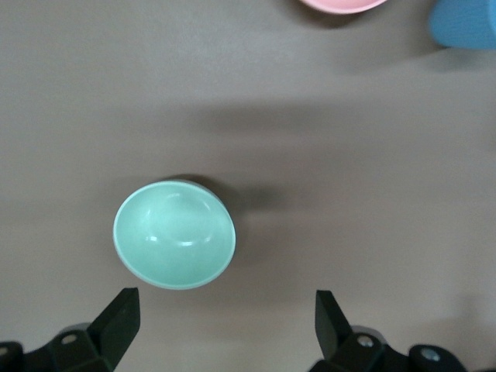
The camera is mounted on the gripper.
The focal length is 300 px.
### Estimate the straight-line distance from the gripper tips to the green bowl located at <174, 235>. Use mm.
Approximately 238 millimetres.

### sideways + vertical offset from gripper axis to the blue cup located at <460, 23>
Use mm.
Right by 195 millimetres, up by 190 millimetres.

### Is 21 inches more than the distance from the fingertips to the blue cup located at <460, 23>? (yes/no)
Yes.

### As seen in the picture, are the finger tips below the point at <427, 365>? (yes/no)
No.

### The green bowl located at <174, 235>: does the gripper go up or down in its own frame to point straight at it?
Down.

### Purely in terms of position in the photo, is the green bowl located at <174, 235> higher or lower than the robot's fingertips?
Higher.

